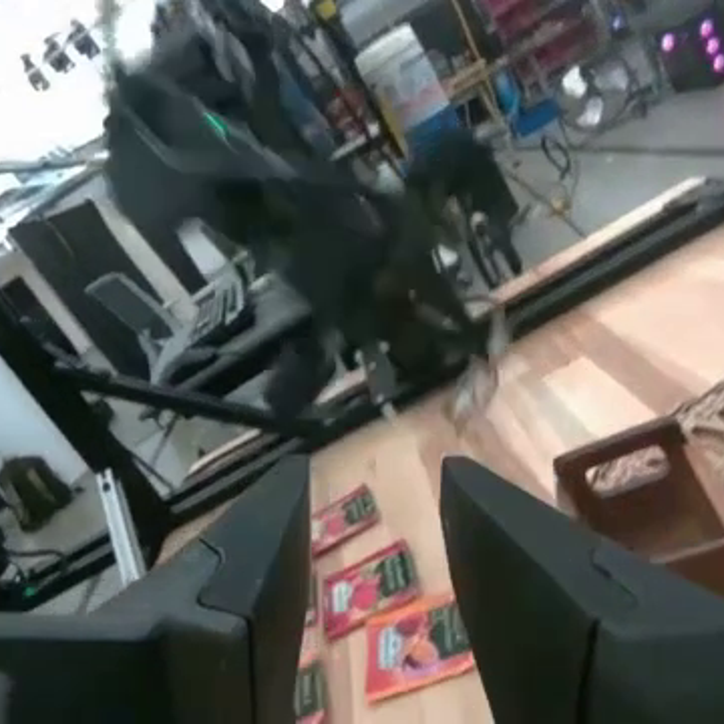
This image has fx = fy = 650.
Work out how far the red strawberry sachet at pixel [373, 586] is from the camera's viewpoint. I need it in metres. 0.474 metres.
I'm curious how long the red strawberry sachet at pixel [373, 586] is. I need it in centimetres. 7.3 centimetres.
